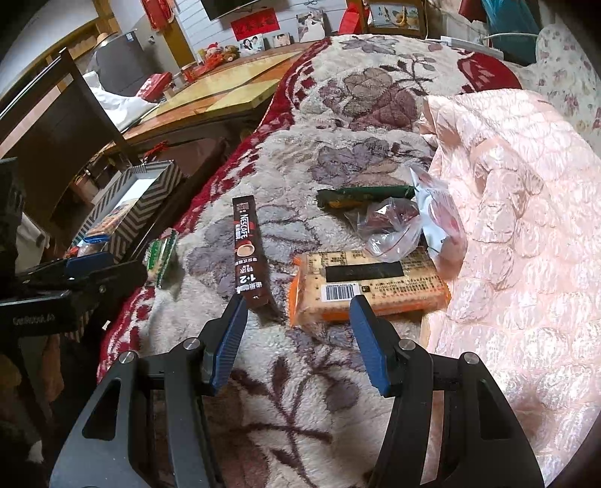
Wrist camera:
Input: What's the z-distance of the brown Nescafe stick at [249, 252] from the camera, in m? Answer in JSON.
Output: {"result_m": 0.203}
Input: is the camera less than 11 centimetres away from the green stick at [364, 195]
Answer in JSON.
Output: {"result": false}
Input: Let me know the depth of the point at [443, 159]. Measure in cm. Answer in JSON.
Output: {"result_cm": 20.7}
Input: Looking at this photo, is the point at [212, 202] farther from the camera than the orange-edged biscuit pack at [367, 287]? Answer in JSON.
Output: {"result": true}
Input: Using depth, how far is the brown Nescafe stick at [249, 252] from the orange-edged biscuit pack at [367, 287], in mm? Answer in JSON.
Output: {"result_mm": 106}
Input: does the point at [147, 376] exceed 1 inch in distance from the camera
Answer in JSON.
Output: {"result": true}
